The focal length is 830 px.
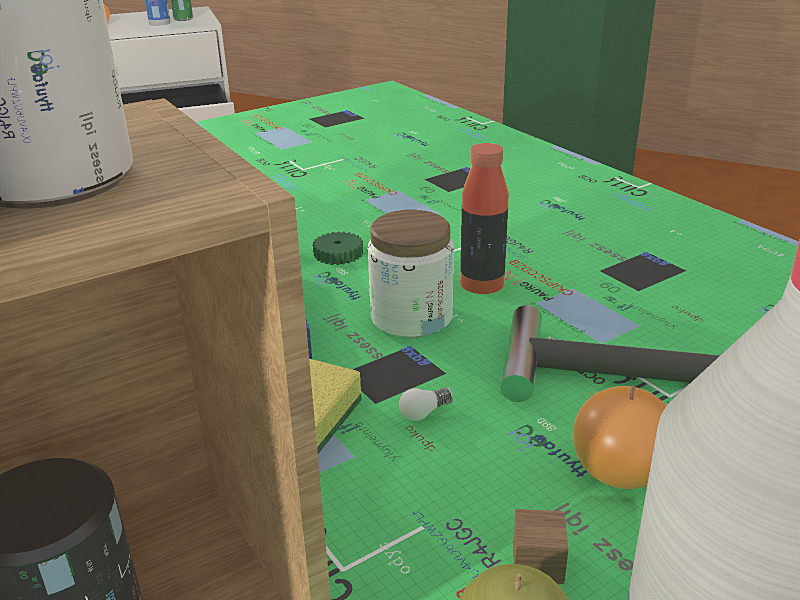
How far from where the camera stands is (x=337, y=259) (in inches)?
34.59

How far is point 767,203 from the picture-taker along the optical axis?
2.82 metres

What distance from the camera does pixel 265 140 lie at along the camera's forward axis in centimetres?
122.2

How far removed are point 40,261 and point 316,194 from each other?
768 mm

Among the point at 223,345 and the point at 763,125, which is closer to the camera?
the point at 223,345

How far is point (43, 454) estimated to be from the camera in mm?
501

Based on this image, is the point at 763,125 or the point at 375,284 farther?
the point at 763,125

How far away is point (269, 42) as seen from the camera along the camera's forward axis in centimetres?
383.9

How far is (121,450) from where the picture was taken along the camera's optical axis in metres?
0.53

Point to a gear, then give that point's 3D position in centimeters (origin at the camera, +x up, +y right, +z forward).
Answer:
(338, 248), at (5.5, -6.5, 88.6)

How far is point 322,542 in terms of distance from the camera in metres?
0.43

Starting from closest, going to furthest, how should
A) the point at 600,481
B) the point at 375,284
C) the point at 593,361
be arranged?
1. the point at 600,481
2. the point at 593,361
3. the point at 375,284

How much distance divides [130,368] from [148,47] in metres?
1.87

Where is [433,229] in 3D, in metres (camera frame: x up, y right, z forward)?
(0.062, 0.029, 0.727)

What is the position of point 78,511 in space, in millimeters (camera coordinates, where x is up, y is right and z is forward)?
(-103, -157, 407)

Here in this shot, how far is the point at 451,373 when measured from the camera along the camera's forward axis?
2.326ft

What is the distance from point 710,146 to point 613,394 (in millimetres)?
2862

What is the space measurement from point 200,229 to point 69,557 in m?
0.19

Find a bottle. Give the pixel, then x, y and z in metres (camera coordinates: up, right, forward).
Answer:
(484, 221), at (0.074, 0.080, 0.784)
